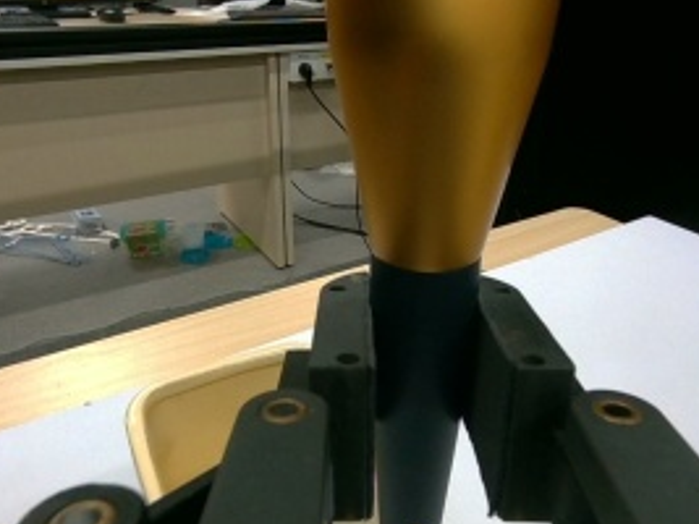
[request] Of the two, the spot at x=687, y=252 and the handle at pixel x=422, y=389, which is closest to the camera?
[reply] The nearer one is the handle at pixel x=422, y=389.
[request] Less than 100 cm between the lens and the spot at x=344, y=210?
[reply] no
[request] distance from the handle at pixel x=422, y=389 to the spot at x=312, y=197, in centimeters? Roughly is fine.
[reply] My estimate is 224 cm.
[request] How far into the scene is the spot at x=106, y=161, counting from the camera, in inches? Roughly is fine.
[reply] Roughly 59 in.
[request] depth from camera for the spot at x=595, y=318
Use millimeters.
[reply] It's about 451 mm away.
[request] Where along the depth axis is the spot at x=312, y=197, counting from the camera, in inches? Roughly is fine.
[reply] 91 in, roughly.
